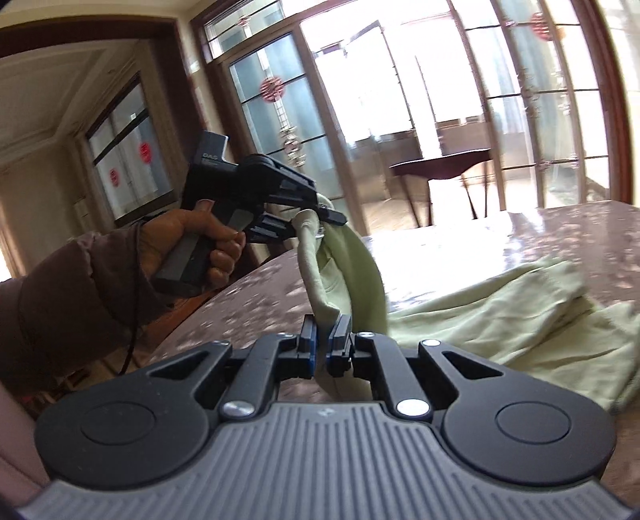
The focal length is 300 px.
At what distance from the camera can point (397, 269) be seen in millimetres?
606

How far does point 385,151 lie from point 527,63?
2.157 meters

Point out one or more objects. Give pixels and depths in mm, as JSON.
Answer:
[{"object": "green garment", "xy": [500, 312], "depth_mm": 354}, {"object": "marbled table", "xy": [580, 228], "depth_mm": 477}]

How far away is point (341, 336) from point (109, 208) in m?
5.592

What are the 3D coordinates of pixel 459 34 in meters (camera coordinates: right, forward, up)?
(0.990, 1.610, 1.634)

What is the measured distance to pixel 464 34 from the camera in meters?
1.589

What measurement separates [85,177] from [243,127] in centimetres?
365.3

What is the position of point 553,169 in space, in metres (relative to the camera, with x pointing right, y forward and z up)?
(1.828, 1.810, 0.679)

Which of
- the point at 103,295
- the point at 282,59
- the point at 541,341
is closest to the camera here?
the point at 103,295

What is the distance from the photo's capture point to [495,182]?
6.747ft

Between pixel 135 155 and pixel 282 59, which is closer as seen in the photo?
pixel 282 59

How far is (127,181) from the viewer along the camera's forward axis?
12.165 feet

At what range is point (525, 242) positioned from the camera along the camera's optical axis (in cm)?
51.9

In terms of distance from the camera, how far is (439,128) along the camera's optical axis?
3.186 m

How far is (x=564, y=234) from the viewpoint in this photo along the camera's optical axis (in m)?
0.482

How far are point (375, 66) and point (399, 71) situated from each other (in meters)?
0.307

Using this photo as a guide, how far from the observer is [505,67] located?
5.289 ft

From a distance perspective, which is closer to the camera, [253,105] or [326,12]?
[326,12]
